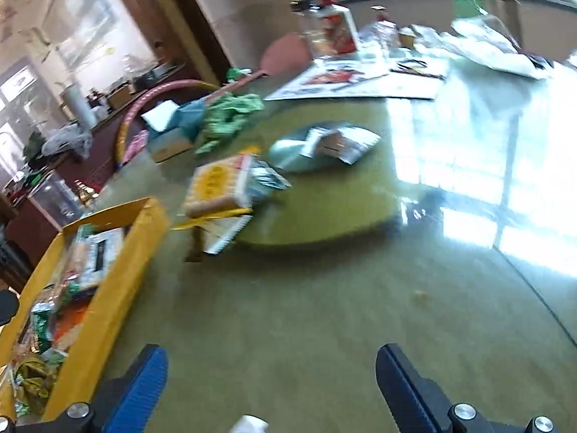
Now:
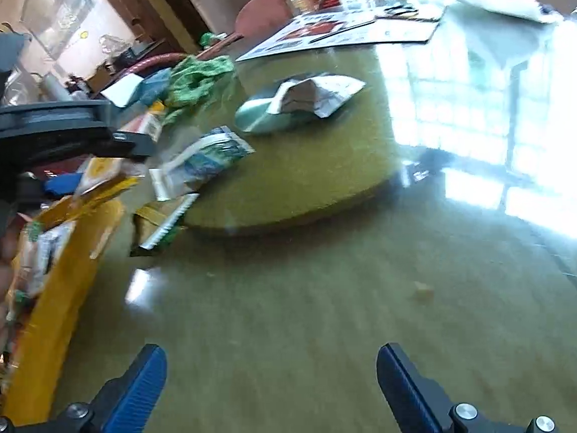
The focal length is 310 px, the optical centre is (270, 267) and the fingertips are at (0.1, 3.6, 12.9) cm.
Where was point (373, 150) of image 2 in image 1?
[386, 191]
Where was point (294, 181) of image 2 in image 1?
[321, 212]
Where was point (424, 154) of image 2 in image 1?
[425, 195]
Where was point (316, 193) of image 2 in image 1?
[340, 222]
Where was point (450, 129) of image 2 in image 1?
[448, 175]
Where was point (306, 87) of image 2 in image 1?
[334, 137]
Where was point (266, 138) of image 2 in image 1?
[298, 175]
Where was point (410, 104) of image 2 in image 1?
[415, 155]
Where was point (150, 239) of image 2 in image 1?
[213, 246]
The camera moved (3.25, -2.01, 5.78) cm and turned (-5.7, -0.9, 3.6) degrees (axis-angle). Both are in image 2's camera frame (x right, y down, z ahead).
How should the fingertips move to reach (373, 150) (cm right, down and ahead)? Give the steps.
Same point in image 1: (386, 191)
Lens distortion: too large to triangulate
Depth ≈ 19.7 cm
Right of the camera ≈ 7.2 cm
Down from the camera ≈ -8.2 cm
From the fingertips = (right, down, depth) − fingertips = (7.2, -8.2, 19.7) − (0.1, 3.6, 12.9) = (7.1, -11.8, 6.8) cm
Between the fingers? no
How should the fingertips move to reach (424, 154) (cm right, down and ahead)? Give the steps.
Same point in image 1: (425, 195)
Lens distortion: too large to triangulate
Depth ≈ 18.3 cm
Right of the camera ≈ 10.5 cm
Down from the camera ≈ -7.7 cm
From the fingertips = (right, down, depth) − fingertips = (10.5, -7.7, 18.3) − (0.1, 3.6, 12.9) = (10.4, -11.3, 5.4) cm
Between the fingers? no
